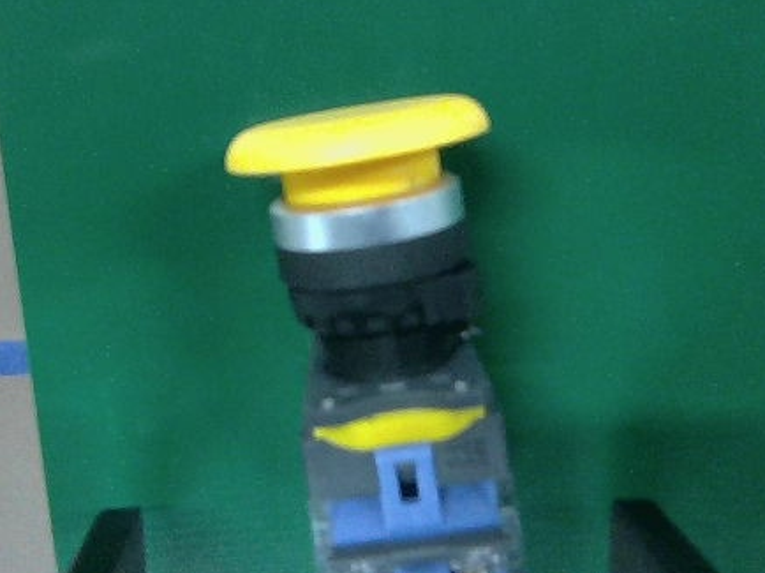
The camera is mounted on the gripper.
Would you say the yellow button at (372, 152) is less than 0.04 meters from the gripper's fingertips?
No
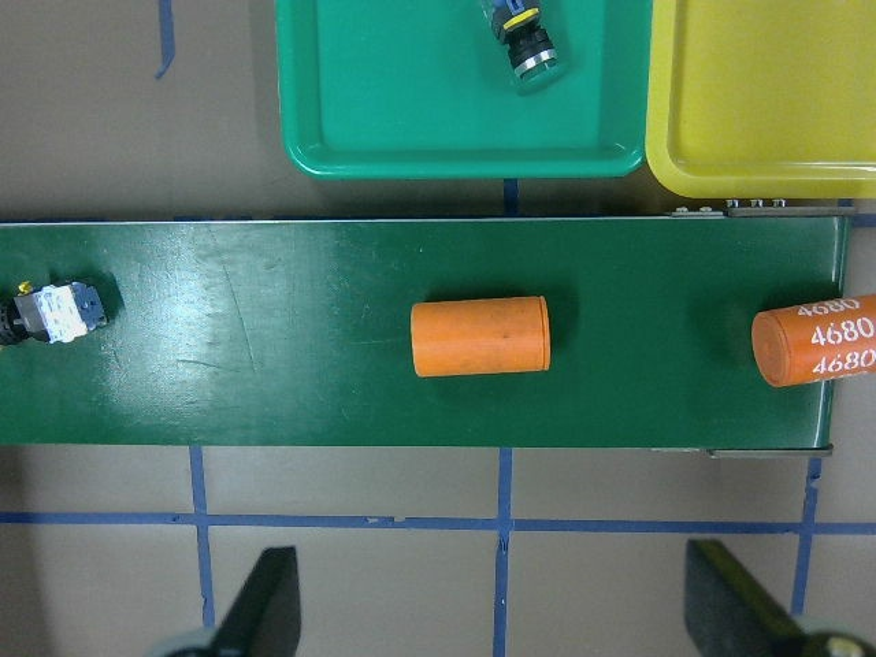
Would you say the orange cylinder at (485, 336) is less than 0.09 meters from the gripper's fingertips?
No
